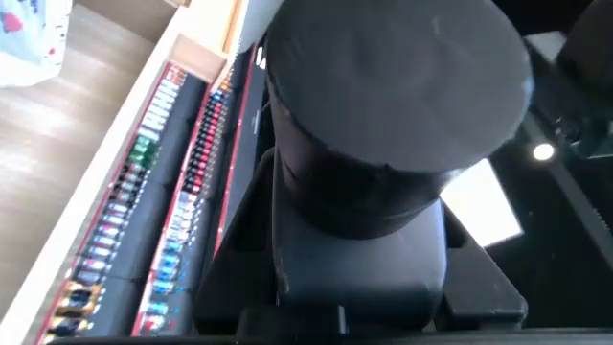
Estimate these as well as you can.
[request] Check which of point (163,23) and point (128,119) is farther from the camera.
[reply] Point (163,23).
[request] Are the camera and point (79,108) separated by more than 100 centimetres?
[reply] No.
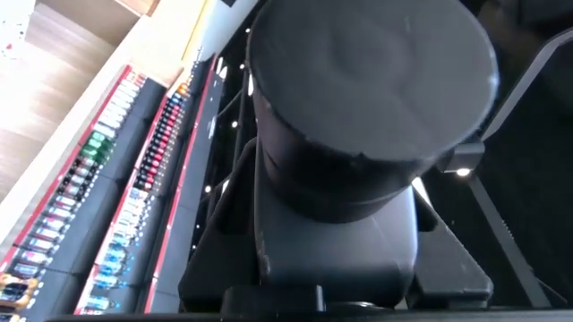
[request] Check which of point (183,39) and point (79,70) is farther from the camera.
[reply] Point (183,39).
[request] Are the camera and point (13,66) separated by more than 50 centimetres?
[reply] Yes.
